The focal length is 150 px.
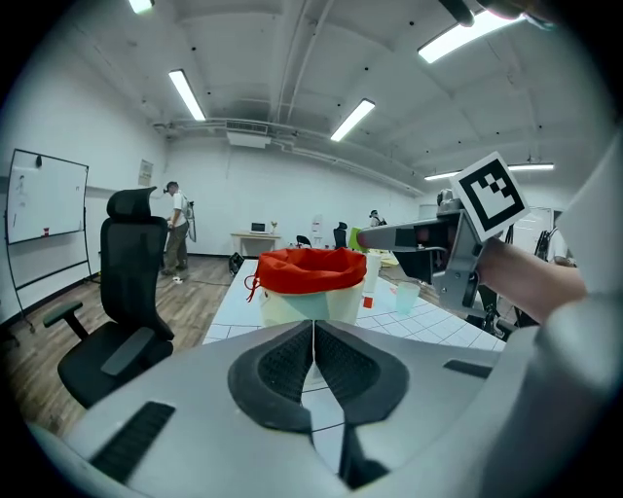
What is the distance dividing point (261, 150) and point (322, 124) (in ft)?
5.56

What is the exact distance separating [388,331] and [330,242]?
3858mm

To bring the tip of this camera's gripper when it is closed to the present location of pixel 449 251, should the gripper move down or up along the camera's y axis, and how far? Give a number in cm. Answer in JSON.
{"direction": "up", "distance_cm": 5.0}

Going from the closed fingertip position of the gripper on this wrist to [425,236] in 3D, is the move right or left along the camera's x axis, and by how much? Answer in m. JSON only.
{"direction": "right", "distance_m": 0.112}

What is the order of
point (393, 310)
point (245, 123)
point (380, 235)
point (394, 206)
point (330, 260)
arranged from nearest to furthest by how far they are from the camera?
point (380, 235)
point (330, 260)
point (393, 310)
point (245, 123)
point (394, 206)

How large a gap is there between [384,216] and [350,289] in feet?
17.09

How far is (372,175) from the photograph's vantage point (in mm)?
4023

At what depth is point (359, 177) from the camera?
422.0 cm

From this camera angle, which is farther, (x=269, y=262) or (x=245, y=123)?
(x=245, y=123)

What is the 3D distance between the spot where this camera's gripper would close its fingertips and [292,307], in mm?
81

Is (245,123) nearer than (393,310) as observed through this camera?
No

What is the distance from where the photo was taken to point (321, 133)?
262.8 centimetres

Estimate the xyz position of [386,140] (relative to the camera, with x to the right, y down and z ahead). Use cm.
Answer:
(209.2, -305.3, 335.2)

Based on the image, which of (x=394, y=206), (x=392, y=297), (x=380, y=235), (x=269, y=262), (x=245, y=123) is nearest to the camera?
(x=380, y=235)

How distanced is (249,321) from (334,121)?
4.18 metres

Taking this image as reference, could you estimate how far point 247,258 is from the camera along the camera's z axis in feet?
11.77

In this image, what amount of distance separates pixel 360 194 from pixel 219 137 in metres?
4.31

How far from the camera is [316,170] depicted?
380.0 centimetres

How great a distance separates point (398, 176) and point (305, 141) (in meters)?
3.35

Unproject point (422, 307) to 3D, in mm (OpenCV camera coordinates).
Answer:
(443, 240, 489)

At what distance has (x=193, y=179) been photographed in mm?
2889

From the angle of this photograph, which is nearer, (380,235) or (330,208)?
(380,235)

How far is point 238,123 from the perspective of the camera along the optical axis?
7.540 feet

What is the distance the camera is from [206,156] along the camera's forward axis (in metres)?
2.90

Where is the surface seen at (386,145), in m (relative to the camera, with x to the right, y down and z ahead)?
(2.201, -3.068, 3.580)

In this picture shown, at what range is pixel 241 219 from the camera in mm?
3423

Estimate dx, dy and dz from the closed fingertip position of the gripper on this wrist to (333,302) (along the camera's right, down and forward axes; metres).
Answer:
(0.018, 0.016, 0.069)
